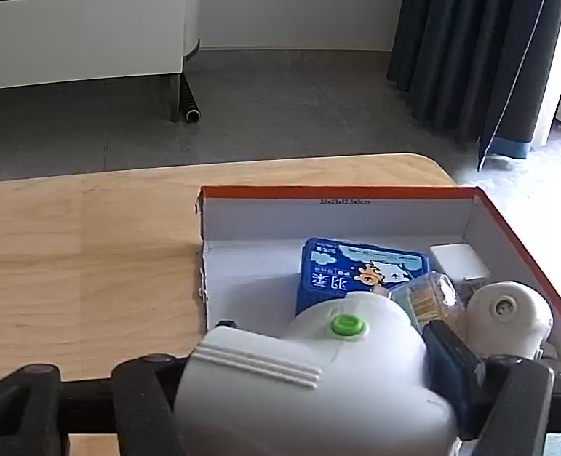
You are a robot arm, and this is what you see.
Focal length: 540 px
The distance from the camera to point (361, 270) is 34.0 cm.
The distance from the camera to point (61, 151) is 120.9 cm.
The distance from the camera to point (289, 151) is 130.2 cm.
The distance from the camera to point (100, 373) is 29.6 cm.
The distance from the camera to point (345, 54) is 171.1 cm.
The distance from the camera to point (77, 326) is 32.3 cm.
